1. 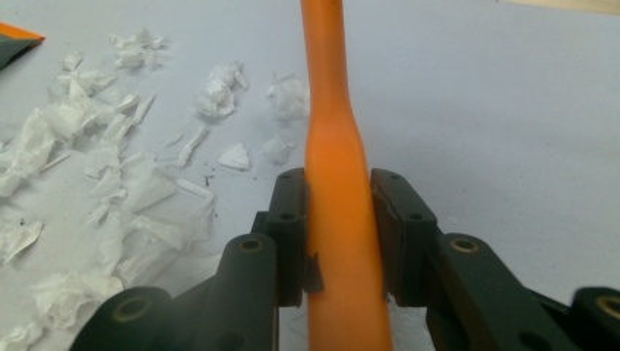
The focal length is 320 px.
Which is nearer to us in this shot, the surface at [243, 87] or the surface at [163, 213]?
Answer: The surface at [163, 213]
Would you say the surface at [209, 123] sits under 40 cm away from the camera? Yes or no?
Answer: Yes
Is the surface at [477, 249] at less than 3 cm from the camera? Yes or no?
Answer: No
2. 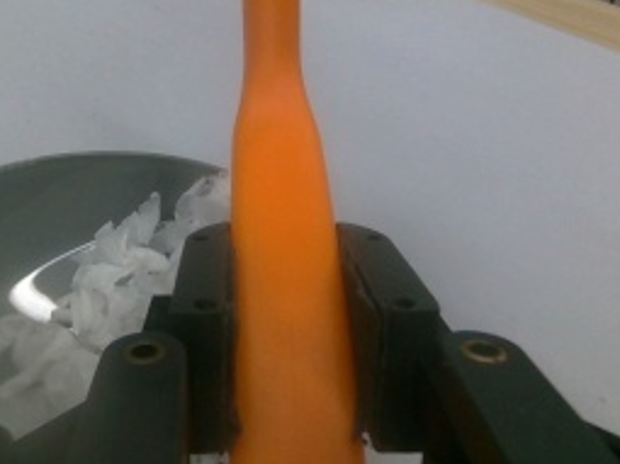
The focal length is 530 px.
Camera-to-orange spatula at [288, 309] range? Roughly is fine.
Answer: 9 cm
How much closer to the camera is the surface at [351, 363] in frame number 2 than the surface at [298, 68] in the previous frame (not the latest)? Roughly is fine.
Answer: 14 cm
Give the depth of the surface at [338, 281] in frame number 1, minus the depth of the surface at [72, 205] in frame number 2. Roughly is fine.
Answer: -11 cm
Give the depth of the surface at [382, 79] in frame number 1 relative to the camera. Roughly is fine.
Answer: 22 cm
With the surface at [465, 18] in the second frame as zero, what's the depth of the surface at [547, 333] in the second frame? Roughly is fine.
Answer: -13 cm
